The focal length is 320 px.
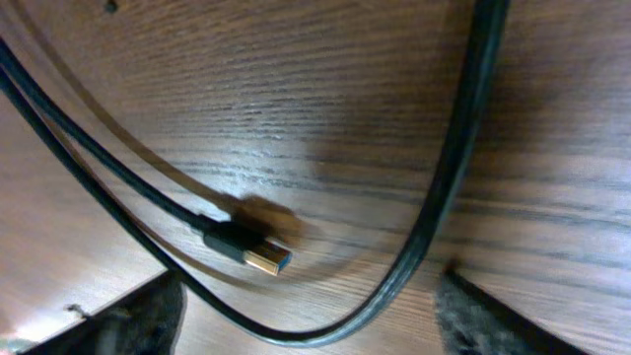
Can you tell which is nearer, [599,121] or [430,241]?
[599,121]

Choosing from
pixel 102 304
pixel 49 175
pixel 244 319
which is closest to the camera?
pixel 244 319

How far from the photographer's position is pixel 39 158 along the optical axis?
0.182m

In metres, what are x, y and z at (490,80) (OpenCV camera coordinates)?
(0.036, -0.019, 0.064)

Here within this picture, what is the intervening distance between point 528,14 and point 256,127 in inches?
2.81

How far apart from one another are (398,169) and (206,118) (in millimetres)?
64

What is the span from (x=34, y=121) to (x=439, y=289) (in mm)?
195

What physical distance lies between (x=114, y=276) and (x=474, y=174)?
24.4 centimetres

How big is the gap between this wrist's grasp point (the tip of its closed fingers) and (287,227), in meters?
0.028

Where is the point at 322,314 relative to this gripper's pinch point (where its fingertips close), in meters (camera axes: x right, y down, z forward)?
(0.004, 0.023, 0.038)

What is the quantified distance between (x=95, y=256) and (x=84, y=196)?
0.065 metres

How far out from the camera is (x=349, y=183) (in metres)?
0.094

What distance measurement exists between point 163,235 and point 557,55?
16.7 centimetres

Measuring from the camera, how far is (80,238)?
218 millimetres

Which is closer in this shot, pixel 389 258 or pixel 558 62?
pixel 558 62

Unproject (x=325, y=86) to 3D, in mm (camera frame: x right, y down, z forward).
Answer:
(3, -23, 82)

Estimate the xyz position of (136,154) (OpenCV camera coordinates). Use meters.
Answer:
(-0.075, -0.009, 0.135)

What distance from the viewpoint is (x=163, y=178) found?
0.446 ft

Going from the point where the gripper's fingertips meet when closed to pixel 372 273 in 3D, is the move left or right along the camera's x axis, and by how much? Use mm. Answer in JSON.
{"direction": "right", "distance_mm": 20}

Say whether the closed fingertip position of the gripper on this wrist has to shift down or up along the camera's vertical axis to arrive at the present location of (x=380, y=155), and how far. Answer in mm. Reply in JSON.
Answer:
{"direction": "up", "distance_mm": 40}

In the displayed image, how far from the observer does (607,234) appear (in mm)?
70

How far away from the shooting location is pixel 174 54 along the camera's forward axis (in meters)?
0.099

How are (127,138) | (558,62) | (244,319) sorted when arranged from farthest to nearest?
(244,319) > (127,138) > (558,62)

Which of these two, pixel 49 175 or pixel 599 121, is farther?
pixel 49 175

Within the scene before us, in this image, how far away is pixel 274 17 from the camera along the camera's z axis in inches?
3.10

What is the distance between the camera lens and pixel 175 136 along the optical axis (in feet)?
0.388

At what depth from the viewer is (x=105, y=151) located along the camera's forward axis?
0.143 metres
